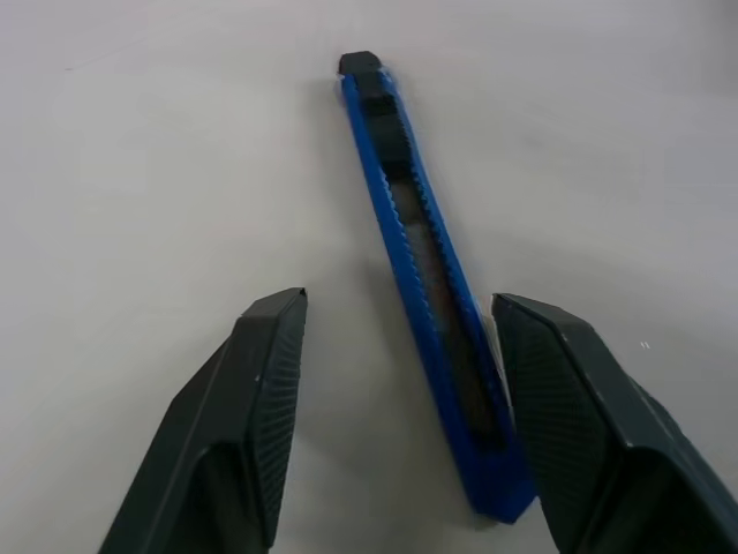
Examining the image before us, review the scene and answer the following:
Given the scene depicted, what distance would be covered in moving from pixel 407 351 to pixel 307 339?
23mm

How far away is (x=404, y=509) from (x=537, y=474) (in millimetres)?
27

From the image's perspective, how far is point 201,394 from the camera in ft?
0.22

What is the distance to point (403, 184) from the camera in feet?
0.38

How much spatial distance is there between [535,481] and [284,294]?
6.3 centimetres

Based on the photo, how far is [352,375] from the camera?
3.92 inches

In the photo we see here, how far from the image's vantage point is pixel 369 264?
11.0cm

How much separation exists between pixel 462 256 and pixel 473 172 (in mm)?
25

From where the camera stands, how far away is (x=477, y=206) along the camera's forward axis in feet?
0.38

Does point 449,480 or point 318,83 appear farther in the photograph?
point 318,83

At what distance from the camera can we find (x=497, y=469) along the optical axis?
89mm

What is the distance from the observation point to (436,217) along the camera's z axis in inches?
4.34

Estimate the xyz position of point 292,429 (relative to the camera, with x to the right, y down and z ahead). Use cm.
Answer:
(-1.5, 3.1, 9.1)

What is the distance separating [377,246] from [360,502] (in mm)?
58

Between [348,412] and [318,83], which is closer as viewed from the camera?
[348,412]

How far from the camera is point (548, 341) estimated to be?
0.07 m

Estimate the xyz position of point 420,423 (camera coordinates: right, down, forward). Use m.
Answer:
(0.011, 0.032, 0.096)

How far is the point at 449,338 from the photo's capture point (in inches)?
3.95

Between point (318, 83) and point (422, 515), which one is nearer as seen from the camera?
point (422, 515)

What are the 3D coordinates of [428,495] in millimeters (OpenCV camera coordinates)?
(12, 45, 90)
